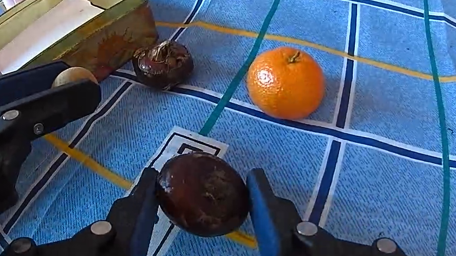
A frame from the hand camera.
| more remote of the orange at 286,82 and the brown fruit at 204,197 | The orange |
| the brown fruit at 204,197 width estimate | 1.5 inches |
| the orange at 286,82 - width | 1.8 inches |
